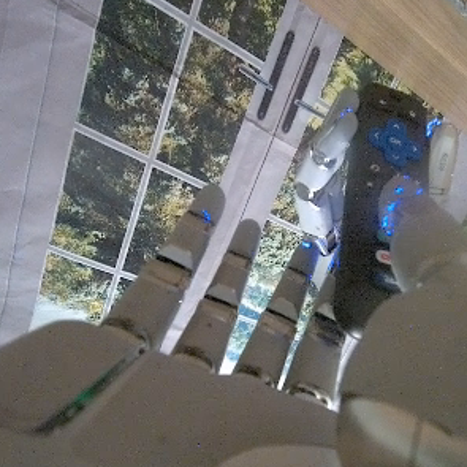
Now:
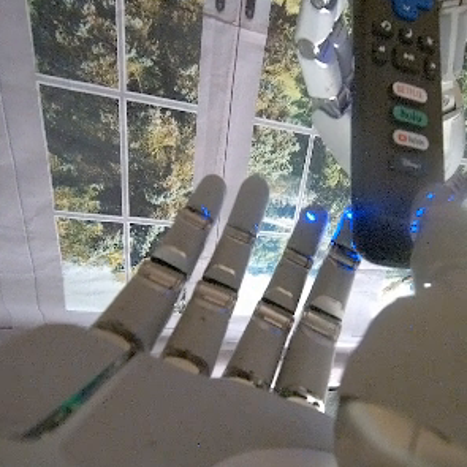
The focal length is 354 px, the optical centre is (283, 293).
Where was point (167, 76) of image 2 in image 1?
[197, 157]
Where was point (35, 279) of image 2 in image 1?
[4, 305]
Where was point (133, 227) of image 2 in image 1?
[123, 281]
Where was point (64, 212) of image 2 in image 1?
[57, 249]
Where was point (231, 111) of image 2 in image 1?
[249, 203]
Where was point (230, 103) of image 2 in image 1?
[249, 196]
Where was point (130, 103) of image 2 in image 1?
[155, 170]
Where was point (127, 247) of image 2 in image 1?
[110, 299]
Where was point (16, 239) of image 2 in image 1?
[0, 262]
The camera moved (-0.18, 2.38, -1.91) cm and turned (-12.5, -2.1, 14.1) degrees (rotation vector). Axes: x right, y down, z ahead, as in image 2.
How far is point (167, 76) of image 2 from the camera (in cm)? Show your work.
In image 1: (197, 157)
Lens distortion: small, but non-square pixels can throw off triangulation
Depth: about 57.1 cm
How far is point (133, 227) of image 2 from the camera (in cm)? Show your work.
In image 1: (123, 281)
Lens distortion: small, but non-square pixels can throw off triangulation
Depth: about 68.1 cm
